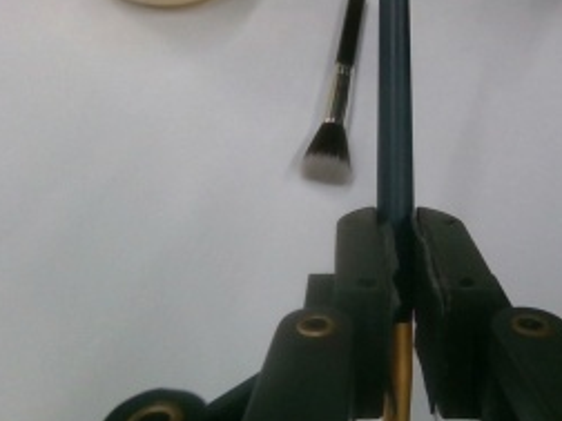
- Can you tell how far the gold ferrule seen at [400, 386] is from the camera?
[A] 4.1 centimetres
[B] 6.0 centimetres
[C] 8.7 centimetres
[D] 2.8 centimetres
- C
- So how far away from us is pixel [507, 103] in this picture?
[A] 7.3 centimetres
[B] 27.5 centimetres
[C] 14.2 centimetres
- B
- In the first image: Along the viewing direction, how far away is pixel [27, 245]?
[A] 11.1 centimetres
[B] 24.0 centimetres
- B
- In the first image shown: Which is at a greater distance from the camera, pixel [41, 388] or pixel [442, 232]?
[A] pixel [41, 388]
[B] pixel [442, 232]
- A
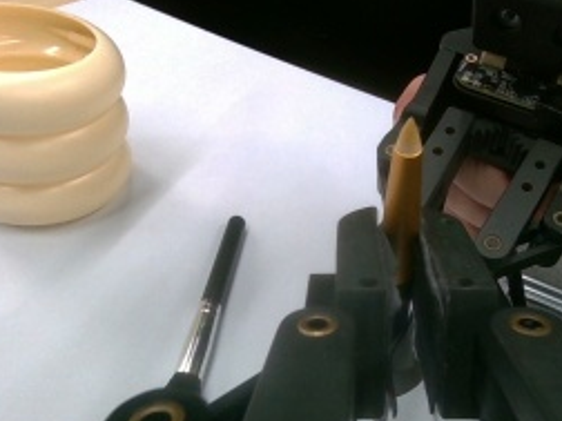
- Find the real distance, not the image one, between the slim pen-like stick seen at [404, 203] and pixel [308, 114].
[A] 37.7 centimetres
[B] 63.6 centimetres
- A
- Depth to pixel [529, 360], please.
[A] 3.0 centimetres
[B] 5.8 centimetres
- B
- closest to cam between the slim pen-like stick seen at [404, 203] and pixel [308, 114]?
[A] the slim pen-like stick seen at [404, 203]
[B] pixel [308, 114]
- A
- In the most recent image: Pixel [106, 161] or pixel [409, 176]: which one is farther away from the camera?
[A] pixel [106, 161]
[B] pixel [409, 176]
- A
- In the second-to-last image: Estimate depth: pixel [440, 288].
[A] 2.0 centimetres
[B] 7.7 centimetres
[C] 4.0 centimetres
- B
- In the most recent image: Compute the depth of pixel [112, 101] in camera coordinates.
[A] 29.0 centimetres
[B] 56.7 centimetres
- A
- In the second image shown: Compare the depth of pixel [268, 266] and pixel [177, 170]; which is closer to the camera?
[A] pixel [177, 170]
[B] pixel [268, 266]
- B
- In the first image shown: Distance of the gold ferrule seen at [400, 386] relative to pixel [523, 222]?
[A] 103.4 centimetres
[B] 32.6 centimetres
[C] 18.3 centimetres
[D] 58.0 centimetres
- C
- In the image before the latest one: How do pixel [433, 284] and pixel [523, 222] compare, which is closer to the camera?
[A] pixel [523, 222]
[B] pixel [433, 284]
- B
